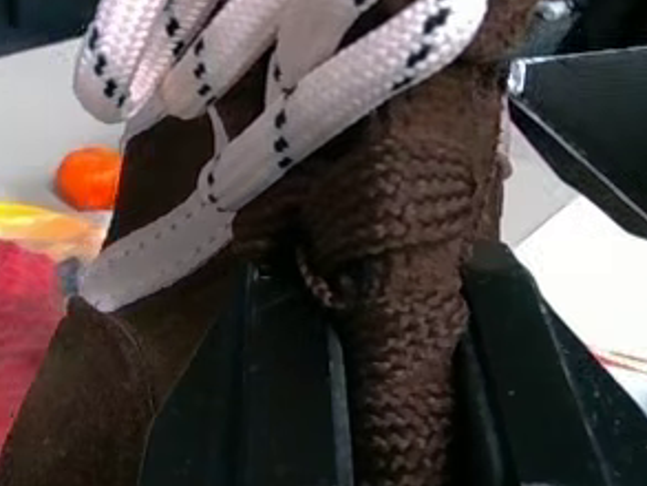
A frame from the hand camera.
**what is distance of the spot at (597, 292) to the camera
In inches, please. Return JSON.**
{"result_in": 21.6}

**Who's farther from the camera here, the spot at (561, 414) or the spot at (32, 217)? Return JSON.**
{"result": "spot at (32, 217)"}

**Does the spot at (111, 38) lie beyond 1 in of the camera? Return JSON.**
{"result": true}

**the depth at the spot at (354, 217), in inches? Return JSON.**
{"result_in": 2.8}

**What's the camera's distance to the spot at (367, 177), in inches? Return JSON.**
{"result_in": 2.8}

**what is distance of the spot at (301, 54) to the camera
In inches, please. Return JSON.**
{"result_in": 2.9}

